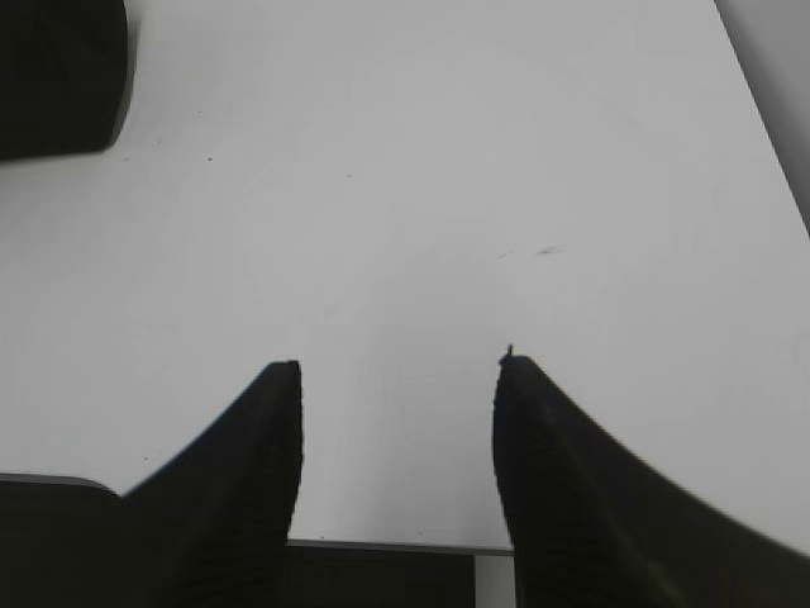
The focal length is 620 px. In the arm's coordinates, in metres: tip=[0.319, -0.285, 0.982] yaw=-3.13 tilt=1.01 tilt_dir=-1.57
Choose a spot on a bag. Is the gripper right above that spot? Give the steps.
Bag: at (57, 70)
Spot straight below the gripper: (389, 548)
Offset right in the image ≈ -0.158 m
Offset up in the image ≈ 0.202 m
Image right, in the arm's axes = (cos(yaw), sin(yaw)) = (cos(-3.13), sin(-3.13)) = (-1.000, -0.012)
Image up, in the arm's axes = (-sin(yaw), cos(yaw)) = (0.012, -1.000)
Move = offset right × image right + offset up × image up = -0.158 × (-1.000, -0.012) + 0.202 × (0.012, -1.000) = (0.160, -0.200) m
New position = tip + move = (0.319, -0.285) + (0.160, -0.200) = (0.479, -0.485) m
Distance to move = √(0.160² + (-0.200)²) = 0.256 m
Lined up (within 0.02 m)? 0.256 ≥ 0.02, so no
